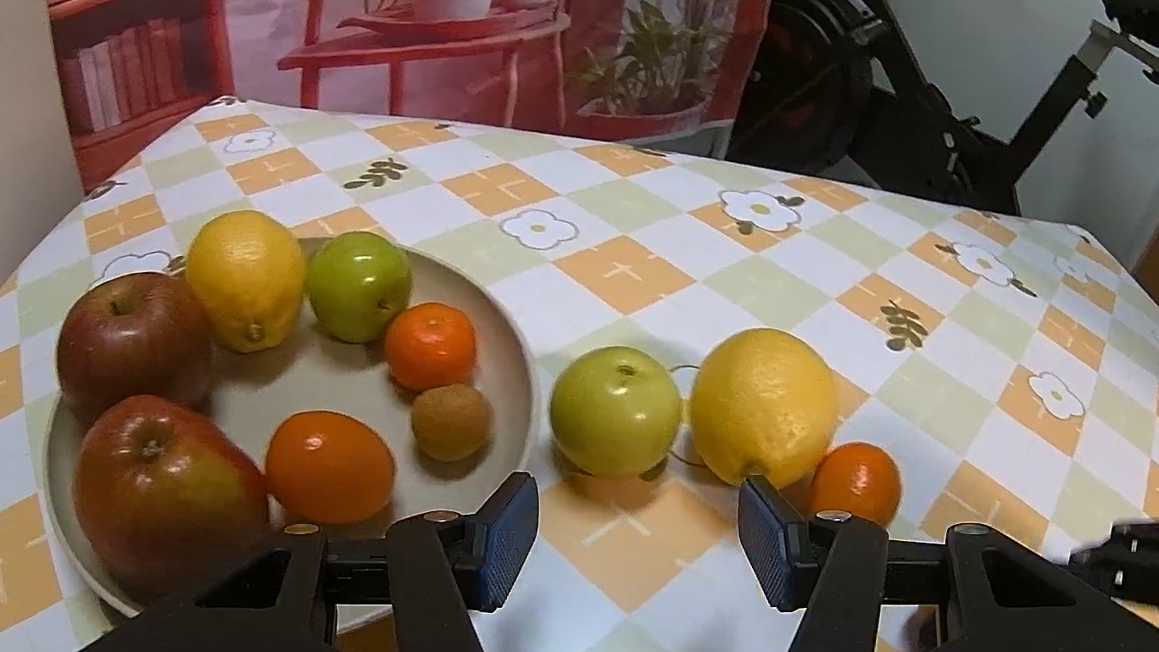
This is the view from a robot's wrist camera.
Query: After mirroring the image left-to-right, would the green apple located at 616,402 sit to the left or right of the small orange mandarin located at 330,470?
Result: Left.
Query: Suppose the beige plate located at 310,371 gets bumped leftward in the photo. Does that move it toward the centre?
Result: No.
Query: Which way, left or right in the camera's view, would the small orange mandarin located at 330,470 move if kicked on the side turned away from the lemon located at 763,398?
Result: Right.
